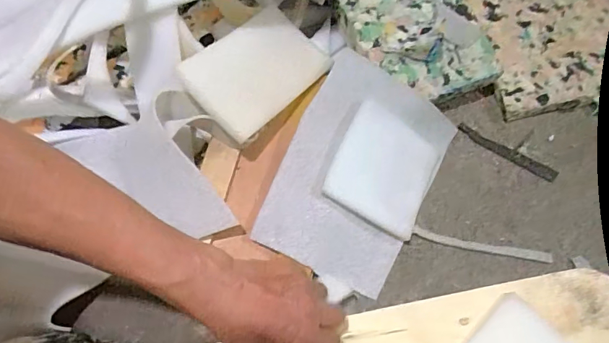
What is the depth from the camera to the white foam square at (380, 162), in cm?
52.6
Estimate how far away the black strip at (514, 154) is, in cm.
57.5
